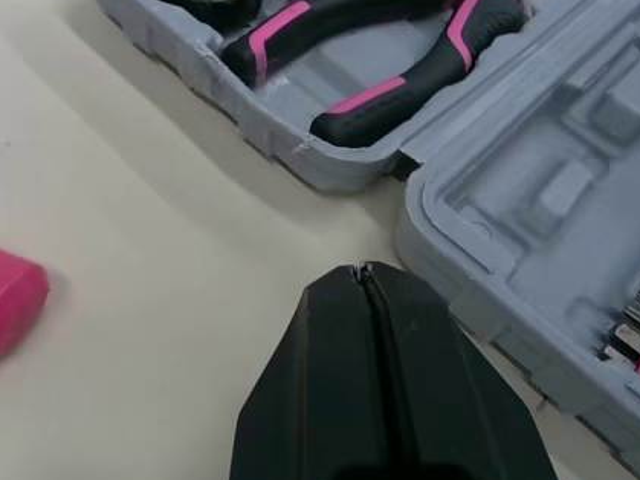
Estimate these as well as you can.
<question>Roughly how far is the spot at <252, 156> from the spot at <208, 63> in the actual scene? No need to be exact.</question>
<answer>28 mm</answer>
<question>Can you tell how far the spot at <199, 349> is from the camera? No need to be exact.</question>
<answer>140 mm</answer>
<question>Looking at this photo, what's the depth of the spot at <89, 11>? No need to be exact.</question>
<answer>199 mm</answer>
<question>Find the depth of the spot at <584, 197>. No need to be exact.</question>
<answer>178 mm</answer>
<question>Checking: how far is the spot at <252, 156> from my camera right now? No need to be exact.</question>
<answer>173 mm</answer>
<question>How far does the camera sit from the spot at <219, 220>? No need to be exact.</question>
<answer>161 mm</answer>
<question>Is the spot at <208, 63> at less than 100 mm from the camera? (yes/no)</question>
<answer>no</answer>
